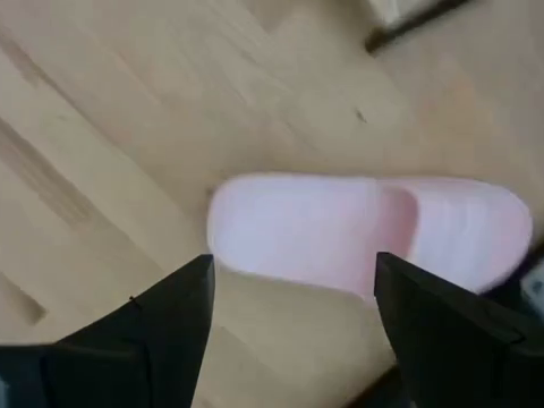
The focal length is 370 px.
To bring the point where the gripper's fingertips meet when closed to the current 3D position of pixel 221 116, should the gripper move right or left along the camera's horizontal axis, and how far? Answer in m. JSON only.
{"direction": "left", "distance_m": 0.047}

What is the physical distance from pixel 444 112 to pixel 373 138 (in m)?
0.06

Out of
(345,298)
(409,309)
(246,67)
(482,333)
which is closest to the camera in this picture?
(482,333)

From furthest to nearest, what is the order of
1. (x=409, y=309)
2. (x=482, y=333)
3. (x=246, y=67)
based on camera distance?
(x=246, y=67) → (x=409, y=309) → (x=482, y=333)

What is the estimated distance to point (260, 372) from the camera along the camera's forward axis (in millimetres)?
339

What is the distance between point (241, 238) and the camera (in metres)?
0.31

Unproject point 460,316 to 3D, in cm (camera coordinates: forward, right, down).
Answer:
(6.8, 3.4, 2.1)

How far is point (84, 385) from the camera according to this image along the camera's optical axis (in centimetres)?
4.1

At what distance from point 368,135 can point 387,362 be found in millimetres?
213

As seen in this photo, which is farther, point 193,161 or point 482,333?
point 193,161

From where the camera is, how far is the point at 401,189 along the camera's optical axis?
313 millimetres

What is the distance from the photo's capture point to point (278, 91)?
291 mm

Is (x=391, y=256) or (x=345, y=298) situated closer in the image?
(x=391, y=256)

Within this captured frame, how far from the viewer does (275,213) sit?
0.31 metres

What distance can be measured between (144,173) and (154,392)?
252mm

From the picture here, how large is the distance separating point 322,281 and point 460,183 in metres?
0.14

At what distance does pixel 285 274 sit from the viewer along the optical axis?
31.9 cm

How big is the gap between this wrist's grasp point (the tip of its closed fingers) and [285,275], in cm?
21.4

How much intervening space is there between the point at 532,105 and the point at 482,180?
73mm

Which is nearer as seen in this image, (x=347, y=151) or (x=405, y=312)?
(x=405, y=312)

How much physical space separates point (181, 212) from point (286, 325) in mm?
139

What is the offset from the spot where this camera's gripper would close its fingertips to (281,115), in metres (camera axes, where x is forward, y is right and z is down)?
(0.186, 0.001, -0.091)

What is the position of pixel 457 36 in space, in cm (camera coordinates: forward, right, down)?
(29.7, 14.8, -13.4)

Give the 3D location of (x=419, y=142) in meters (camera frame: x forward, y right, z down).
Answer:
(0.312, 0.124, -0.052)

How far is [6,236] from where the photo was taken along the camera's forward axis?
29.0cm

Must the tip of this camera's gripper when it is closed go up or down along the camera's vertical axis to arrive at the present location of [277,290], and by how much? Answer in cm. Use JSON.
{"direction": "down", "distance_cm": 5.8}

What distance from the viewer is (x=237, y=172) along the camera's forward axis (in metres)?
0.30
